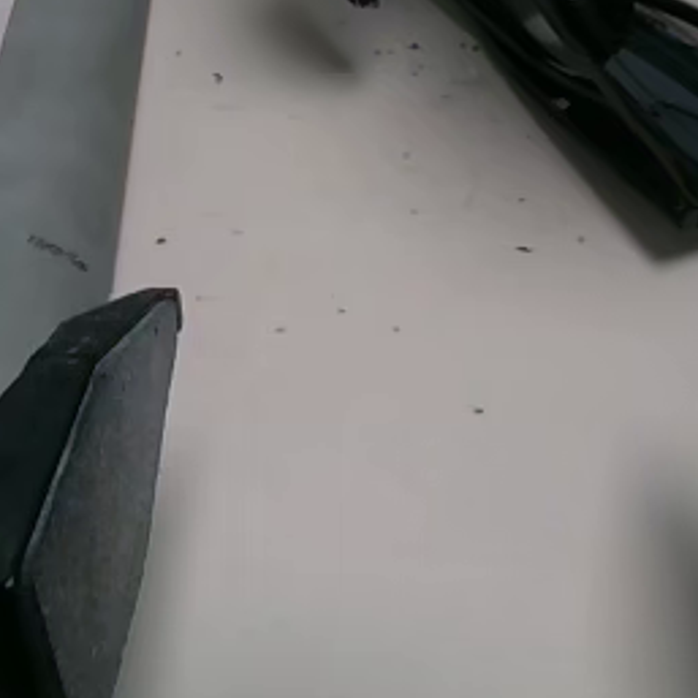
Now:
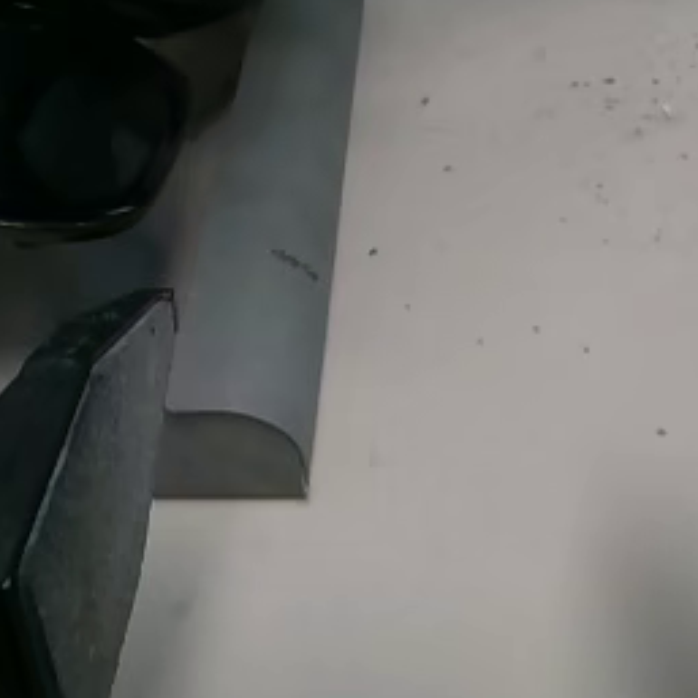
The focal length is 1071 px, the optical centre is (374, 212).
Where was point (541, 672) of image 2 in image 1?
[352, 692]
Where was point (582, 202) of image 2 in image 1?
[389, 173]
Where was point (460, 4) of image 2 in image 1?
out of view
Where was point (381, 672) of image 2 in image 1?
out of view
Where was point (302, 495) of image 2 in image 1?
hidden
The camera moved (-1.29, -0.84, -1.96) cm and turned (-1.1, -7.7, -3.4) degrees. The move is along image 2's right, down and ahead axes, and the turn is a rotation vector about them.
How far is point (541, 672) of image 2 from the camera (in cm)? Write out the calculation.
Match in image 1: (352, 692)
Lens distortion: small
With the camera's turn undone = (352, 692) rotated by (1.1, 7.7, 3.4) degrees = (468, 672)
Shift in x = 468 - 541 = -73 px
Pixels from centre = 468 - 374 = 94 px
Depth = (focal length · move right - pixels from centre · move ahead) / shift = (1071 · (-1.29) - 94 · (-1.96)) / (-73) = (-1381.59 - (-184.24)) / (-73) = -1197.35 / (-73) = 16.4 cm
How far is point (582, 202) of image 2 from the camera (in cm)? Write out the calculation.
Match in image 1: (389, 173)
Lens distortion: small
With the camera's turn undone = (389, 173) rotated by (1.1, 7.7, 3.4) degrees = (537, 157)
Shift in x = 537 - 582 = -45 px
Pixels from centre = 537 - 374 = 163 px
Depth = (focal length · move right - pixels from centre · move ahead) / shift = (1071 · (-1.29) - 163 · (-1.96)) / (-45) = (-1381.59 - (-319.48)) / (-45) = -1062.11 / (-45) = 23.6 cm
